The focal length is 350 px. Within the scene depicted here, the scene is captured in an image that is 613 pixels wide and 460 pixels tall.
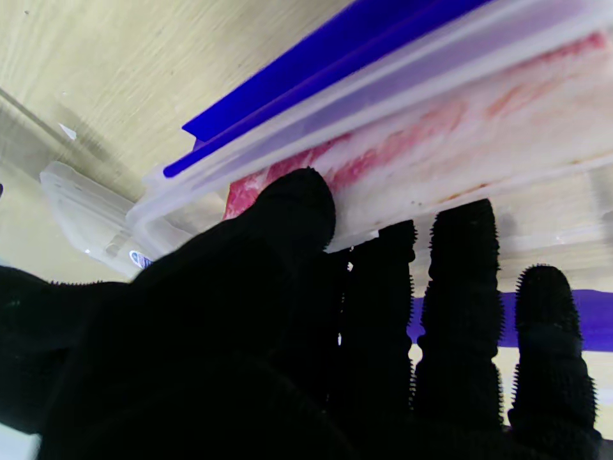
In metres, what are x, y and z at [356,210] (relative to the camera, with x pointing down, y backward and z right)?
(-0.006, -0.109, 0.016)

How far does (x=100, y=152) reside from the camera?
0.248 metres

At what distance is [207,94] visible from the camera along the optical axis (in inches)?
6.83

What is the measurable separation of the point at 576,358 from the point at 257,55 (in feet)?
0.522

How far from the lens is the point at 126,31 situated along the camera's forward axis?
164 mm

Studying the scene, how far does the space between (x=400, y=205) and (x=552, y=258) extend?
0.116 m

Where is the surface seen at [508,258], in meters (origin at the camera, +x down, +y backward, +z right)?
(0.015, -0.175, 0.107)

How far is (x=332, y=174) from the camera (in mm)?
113

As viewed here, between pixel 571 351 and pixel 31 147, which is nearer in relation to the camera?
pixel 571 351

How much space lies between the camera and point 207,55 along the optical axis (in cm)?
15.6

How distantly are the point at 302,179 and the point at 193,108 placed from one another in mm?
114

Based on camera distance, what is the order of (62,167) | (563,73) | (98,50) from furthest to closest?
(62,167)
(98,50)
(563,73)

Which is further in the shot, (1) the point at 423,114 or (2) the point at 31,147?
(2) the point at 31,147

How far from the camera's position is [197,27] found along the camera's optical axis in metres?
0.148

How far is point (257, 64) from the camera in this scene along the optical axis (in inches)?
5.90

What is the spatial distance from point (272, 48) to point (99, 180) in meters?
0.201

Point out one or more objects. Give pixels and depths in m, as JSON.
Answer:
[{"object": "bacon", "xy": [461, 128], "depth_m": 0.089}]

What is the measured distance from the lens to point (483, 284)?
0.107 metres
